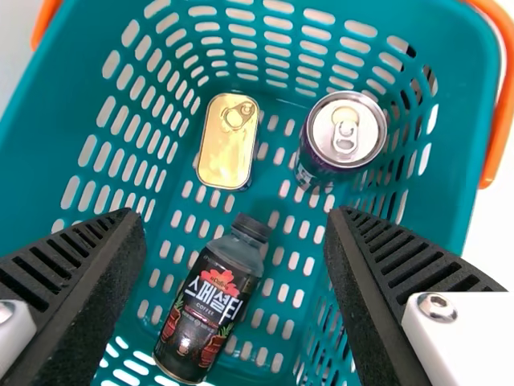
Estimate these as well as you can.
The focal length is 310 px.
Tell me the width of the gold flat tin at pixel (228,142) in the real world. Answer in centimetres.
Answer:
Roughly 5.6 cm.
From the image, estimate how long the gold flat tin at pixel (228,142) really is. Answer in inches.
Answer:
Best guess, 4.0 in.
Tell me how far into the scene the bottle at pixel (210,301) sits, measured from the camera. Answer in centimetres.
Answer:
28.6 cm.
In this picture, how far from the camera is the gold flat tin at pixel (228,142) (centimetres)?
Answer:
32.6 cm from the camera.
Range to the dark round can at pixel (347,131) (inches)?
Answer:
The dark round can at pixel (347,131) sits about 8.5 in away.
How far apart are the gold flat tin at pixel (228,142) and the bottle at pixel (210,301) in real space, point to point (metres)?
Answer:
Just about 0.157 m.
